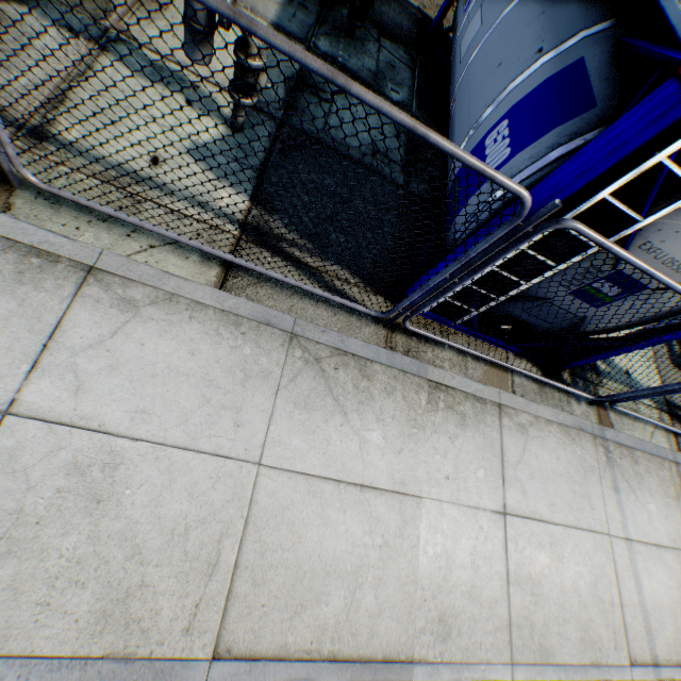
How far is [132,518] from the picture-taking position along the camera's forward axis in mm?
2543

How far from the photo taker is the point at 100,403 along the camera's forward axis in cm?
270

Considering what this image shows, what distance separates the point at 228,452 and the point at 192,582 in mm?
946

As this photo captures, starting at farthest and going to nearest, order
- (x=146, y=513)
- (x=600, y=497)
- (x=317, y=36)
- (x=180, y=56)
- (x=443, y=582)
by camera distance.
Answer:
(x=317, y=36) → (x=600, y=497) → (x=180, y=56) → (x=443, y=582) → (x=146, y=513)

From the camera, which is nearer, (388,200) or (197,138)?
(197,138)

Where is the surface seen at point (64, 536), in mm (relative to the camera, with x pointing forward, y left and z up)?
(2355, 1910, -1358)

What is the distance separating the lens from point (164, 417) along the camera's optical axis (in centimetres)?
285

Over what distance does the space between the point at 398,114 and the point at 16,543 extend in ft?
11.9

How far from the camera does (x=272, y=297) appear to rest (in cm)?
366

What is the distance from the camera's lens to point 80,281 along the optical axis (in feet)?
9.62

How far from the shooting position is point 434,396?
162 inches

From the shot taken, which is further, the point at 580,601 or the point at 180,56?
the point at 180,56

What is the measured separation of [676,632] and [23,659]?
704 cm

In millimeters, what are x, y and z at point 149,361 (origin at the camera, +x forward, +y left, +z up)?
(2949, 1654, -180)

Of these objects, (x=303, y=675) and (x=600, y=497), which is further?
(x=600, y=497)

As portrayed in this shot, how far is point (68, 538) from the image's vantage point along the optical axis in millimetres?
2361

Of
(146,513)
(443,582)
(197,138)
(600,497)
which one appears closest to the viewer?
(146,513)

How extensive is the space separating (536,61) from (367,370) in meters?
3.64

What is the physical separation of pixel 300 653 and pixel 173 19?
7105mm

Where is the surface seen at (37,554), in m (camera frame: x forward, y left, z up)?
(2.27, 2.02, -1.43)

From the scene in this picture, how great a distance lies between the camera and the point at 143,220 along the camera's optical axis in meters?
3.15

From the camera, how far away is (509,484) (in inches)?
163

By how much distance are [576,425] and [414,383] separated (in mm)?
2881
